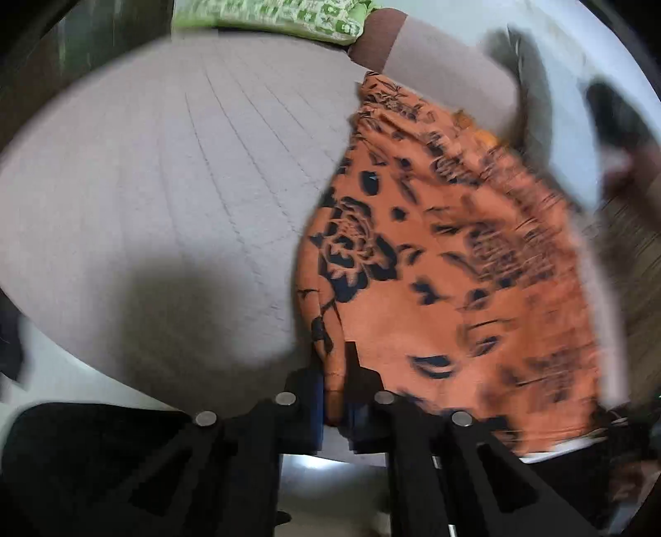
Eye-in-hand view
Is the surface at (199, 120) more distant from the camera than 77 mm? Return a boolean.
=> True
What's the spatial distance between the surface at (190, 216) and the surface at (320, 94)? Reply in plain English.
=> It's about 261 mm.
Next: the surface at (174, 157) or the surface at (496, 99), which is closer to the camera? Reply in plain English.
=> The surface at (174, 157) sits closer.
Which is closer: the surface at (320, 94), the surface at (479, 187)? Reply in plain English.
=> The surface at (479, 187), it seems.
